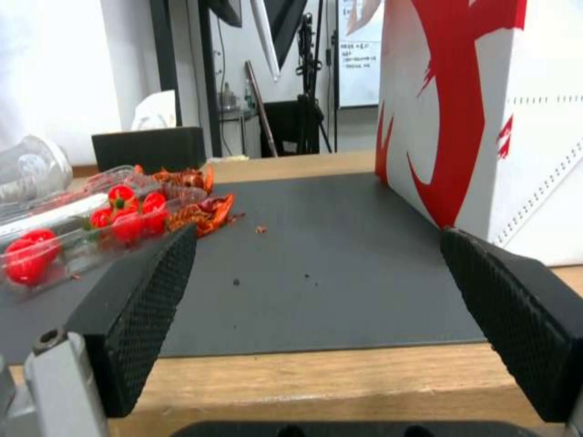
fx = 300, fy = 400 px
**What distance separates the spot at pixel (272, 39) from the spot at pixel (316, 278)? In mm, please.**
Straight line: 1192 mm.

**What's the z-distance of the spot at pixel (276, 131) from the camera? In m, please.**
Close to 2.730 m.

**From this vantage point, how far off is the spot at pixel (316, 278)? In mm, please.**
254 mm from the camera.

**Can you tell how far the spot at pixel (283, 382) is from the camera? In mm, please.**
169 mm.

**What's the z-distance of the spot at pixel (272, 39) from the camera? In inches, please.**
Its depth is about 49.8 in.

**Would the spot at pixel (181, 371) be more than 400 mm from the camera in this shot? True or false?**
false

